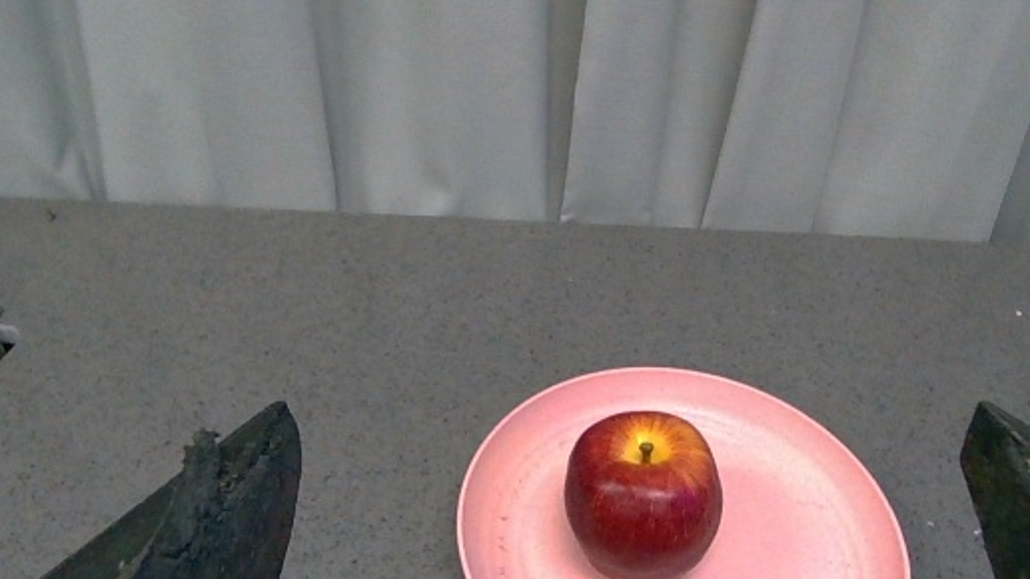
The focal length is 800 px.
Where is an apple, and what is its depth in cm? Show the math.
Pixel: (643, 496)
Endpoints: (565, 500), (721, 500)
Span in the image = 721 - 565 = 156 px
Real span ≈ 7.3 cm
Depth = focal length * real span / span in the image = 800 * 7.3 / 156 = 37.4 cm
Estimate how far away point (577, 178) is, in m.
0.692
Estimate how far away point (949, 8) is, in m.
0.606
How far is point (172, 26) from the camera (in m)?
0.626
